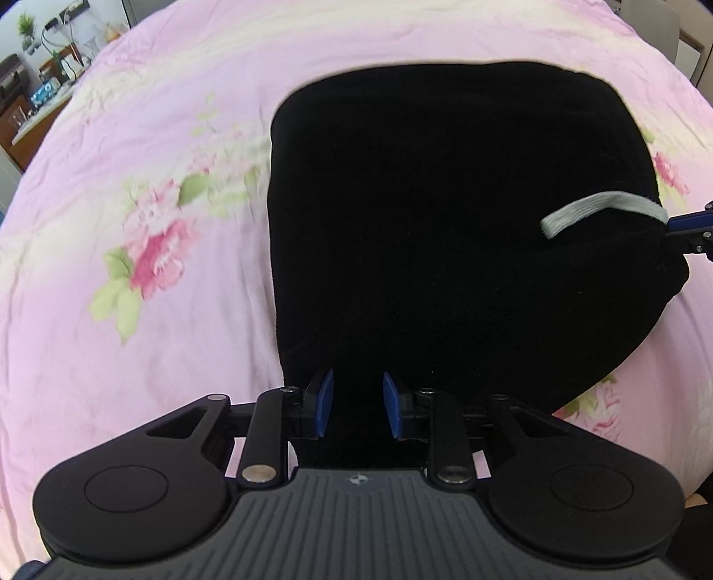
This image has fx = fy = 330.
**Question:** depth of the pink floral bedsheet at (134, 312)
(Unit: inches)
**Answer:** Roughly 8.3 in from the viewpoint.

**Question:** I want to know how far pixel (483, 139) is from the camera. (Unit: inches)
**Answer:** Estimated at 7.5 in.

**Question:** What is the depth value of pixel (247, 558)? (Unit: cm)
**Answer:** 4.0 cm or so.

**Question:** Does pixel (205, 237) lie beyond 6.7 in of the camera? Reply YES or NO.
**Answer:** YES

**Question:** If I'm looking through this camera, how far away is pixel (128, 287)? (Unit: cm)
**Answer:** It's about 22.1 cm away.

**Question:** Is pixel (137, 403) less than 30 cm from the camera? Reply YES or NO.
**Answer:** YES

